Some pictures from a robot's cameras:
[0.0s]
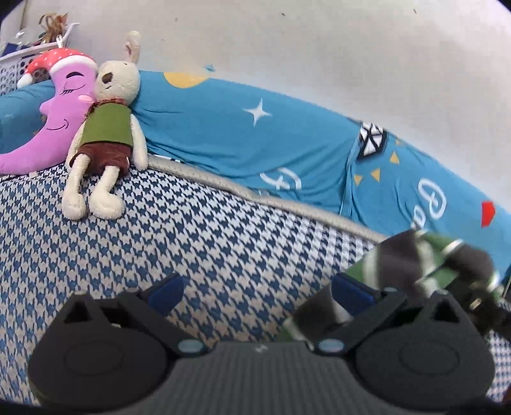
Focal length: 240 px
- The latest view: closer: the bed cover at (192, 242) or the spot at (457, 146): the bed cover at (192, 242)
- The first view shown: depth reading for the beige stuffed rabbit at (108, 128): 33.3 cm
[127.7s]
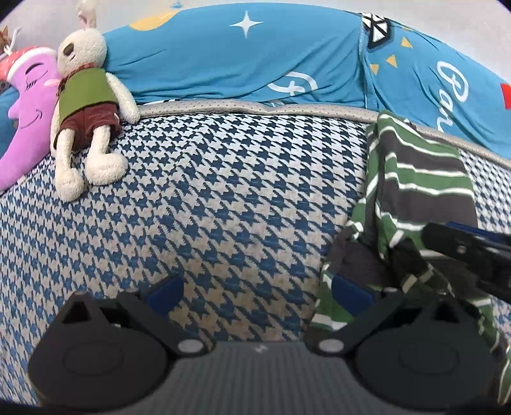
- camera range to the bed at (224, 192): 24.0 cm
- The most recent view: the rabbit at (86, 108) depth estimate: 25.5 cm
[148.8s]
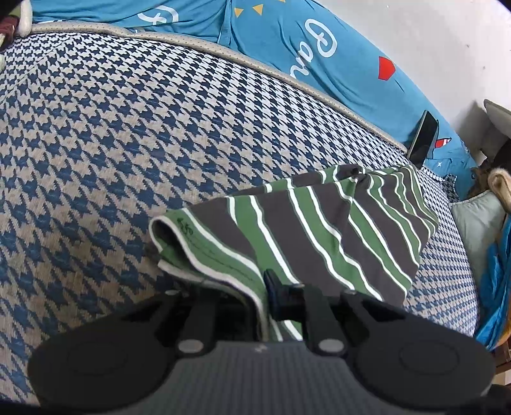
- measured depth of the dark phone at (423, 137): 52.2 cm
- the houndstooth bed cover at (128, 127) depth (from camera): 18.3 cm
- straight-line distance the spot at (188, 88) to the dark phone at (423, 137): 61.7 cm
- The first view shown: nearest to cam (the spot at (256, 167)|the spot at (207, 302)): the spot at (207, 302)
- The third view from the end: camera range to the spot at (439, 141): 39.2 cm
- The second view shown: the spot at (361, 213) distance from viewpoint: 19.9 cm
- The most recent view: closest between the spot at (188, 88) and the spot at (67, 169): the spot at (67, 169)
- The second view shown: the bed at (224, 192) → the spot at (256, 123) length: 12.9 cm
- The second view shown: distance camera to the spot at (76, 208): 23.3 cm
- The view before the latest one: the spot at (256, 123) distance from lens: 31.0 cm
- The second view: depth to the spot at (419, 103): 30.1 cm
